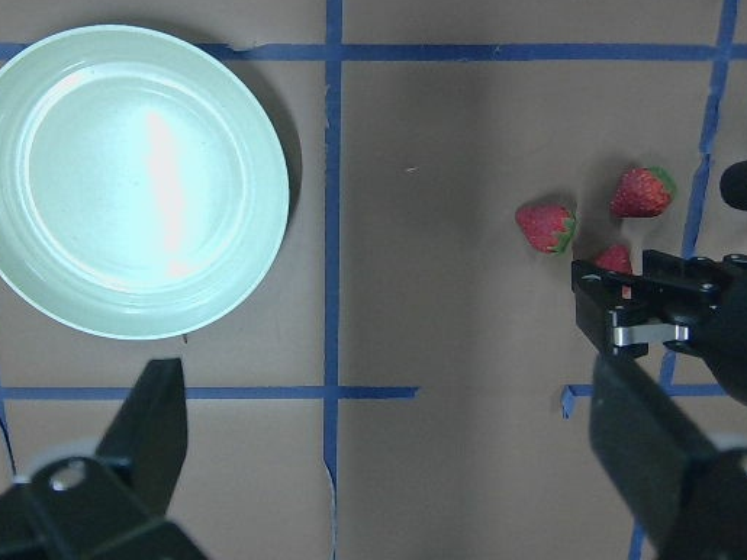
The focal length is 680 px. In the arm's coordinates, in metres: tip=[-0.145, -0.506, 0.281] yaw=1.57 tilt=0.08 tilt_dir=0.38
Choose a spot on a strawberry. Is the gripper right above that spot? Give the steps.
Strawberry: at (547, 225)
Spot straight below the gripper: (353, 148)
Offset right in the image ≈ 0.119 m
Offset up in the image ≈ -0.046 m
Image right, in the arm's axes = (cos(yaw), sin(yaw)) = (cos(1.57), sin(1.57)) = (0.001, 1.000)
Image up, in the arm's axes = (-sin(yaw), cos(yaw)) = (-1.000, 0.001)
Move = offset right * image right + offset up * image up = 0.119 * (0.001, 1.000) + (-0.046) * (-1.000, 0.001) = (0.046, 0.119) m
New position = tip + move = (-0.145, -0.506) + (0.046, 0.119) = (-0.099, -0.387) m
Distance to move = sqrt(0.046^2 + 0.119^2) = 0.128 m
Lined up (within 0.02 m)? 0.128 >= 0.02, so no
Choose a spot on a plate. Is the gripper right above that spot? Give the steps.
Plate: at (125, 171)
Spot straight below the gripper: (353, 148)
Offset right in the image ≈ -0.144 m
Offset up in the image ≈ -0.010 m
Image right, in the arm's axes = (cos(yaw), sin(yaw)) = (cos(1.57), sin(1.57)) = (0.001, 1.000)
Image up, in the arm's axes = (-sin(yaw), cos(yaw)) = (-1.000, 0.001)
Move = offset right * image right + offset up * image up = -0.144 * (0.001, 1.000) + (-0.010) * (-1.000, 0.001) = (0.010, -0.144) m
New position = tip + move = (-0.145, -0.506) + (0.010, -0.144) = (-0.135, -0.650) m
Distance to move = sqrt(0.010^2 + (-0.144)^2) = 0.144 m
Lined up (within 0.02 m)? 0.144 >= 0.02, so no
